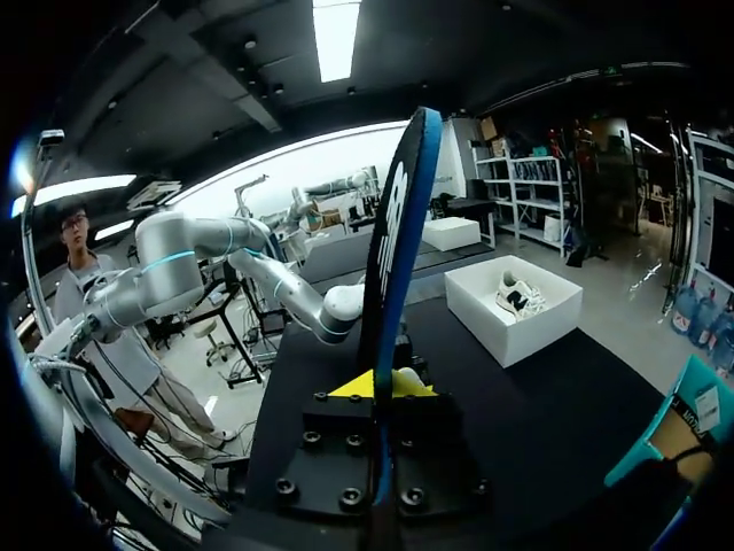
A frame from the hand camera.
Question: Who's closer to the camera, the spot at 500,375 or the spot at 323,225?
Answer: The spot at 500,375.

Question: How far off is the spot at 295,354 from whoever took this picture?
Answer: About 0.81 meters.

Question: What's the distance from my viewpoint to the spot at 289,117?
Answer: About 3.64 meters.

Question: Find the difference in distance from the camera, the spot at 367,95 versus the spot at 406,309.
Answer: About 2.79 meters.

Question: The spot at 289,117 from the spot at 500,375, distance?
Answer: About 5.13 meters.

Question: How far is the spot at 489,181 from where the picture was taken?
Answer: About 4.11 meters.

